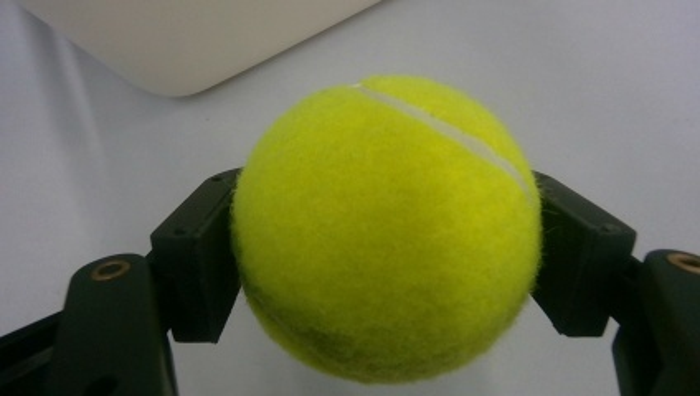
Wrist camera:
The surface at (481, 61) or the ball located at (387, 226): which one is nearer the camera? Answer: The ball located at (387, 226).
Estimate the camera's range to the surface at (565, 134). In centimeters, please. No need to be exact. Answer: 18 cm.
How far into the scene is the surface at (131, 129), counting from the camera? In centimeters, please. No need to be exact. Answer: 20 cm.
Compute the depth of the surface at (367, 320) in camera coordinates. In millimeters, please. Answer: 64 mm.
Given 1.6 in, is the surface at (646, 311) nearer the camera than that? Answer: No.
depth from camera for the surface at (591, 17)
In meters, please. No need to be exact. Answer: 0.19 m.
